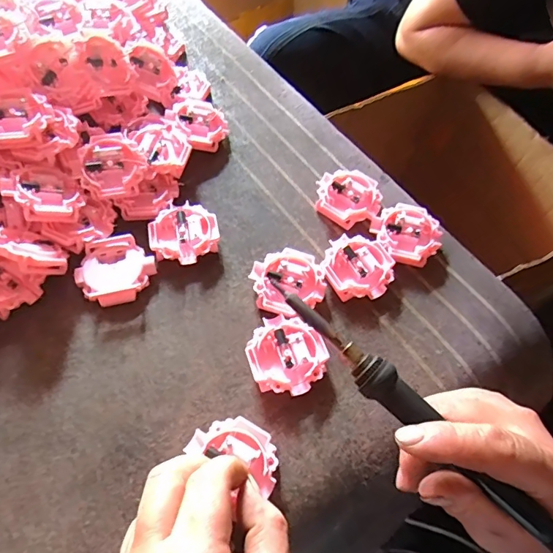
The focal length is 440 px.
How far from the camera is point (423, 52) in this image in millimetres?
742

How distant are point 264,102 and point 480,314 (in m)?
0.284

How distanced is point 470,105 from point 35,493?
2.695ft

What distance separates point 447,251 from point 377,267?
0.226 ft

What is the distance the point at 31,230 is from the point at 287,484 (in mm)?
259

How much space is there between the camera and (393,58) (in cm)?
82.2

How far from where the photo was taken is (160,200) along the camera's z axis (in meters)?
0.354

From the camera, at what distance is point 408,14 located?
0.740m

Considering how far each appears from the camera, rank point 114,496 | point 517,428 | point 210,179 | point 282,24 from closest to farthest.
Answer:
point 517,428
point 114,496
point 210,179
point 282,24

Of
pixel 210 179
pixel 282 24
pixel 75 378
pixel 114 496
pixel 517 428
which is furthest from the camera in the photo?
pixel 282 24

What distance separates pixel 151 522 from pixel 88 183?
24.5cm

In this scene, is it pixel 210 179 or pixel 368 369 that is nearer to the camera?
pixel 368 369

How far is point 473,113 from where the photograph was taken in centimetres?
77.6

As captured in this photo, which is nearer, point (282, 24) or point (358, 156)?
point (358, 156)

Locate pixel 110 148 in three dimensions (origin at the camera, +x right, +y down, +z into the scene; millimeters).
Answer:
(-129, -100, 345)

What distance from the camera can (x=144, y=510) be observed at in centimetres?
20.9

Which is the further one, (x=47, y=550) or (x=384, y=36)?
(x=384, y=36)

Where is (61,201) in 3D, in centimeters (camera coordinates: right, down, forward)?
(-16.1, -5.6, 33.0)

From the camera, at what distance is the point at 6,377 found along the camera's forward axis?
0.293m

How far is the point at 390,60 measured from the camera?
0.824 meters

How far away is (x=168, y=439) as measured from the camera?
0.914 ft

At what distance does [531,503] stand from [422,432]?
0.068 metres

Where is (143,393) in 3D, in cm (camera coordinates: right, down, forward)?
(-8.7, 7.7, 29.1)
